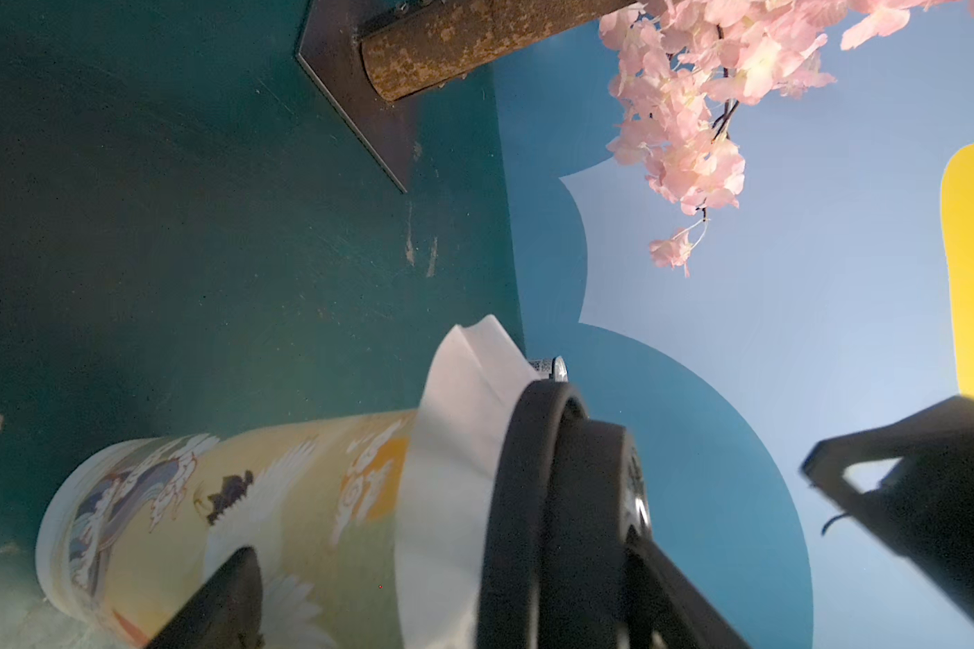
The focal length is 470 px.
Lining the jaws up with the dark base plate @ column 345, row 3 requires a translation of 7.2 cm to the left and 9.8 cm up.
Along the tool axis, the dark base plate @ column 345, row 3 sits beyond the tool tip by 32.6 cm.
